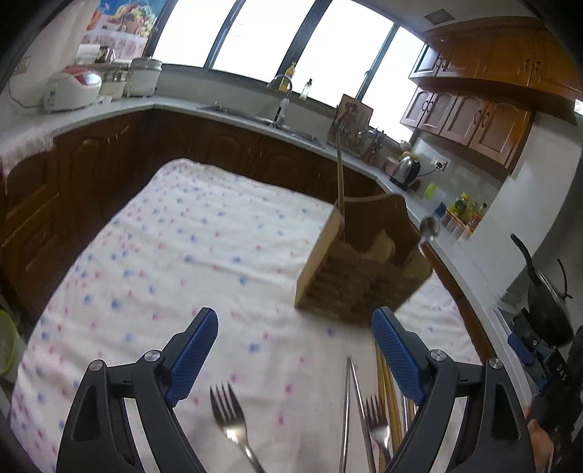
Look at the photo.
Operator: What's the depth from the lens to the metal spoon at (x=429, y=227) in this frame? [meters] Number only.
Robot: 0.295
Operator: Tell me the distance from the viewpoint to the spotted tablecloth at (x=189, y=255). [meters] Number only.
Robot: 0.301
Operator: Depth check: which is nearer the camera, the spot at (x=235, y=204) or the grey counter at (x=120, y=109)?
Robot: spot at (x=235, y=204)
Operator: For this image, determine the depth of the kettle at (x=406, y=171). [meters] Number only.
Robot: 1.316
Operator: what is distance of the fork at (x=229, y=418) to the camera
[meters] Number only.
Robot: 0.167
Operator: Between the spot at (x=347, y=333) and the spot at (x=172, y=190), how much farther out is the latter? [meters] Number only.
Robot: 0.088
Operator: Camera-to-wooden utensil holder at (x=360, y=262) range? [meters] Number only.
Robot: 0.268
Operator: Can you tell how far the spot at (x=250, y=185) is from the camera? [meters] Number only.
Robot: 0.553
